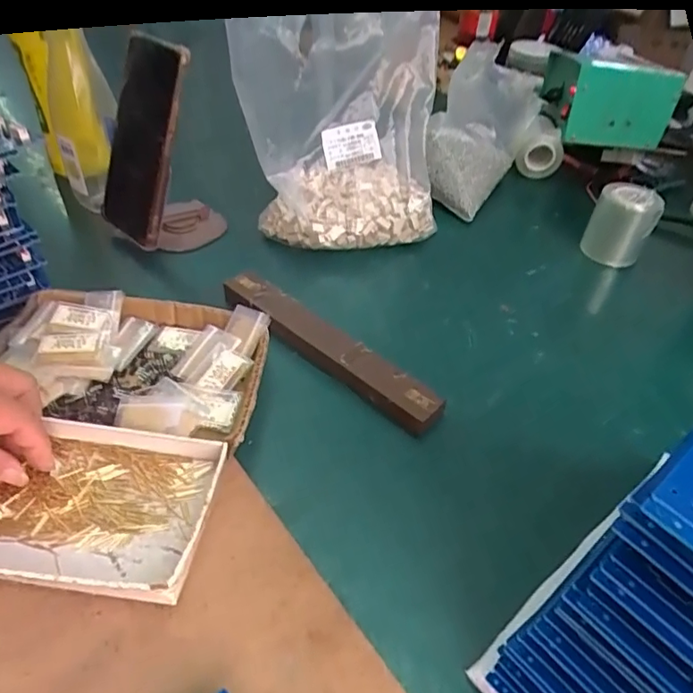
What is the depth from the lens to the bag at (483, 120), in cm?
62.7
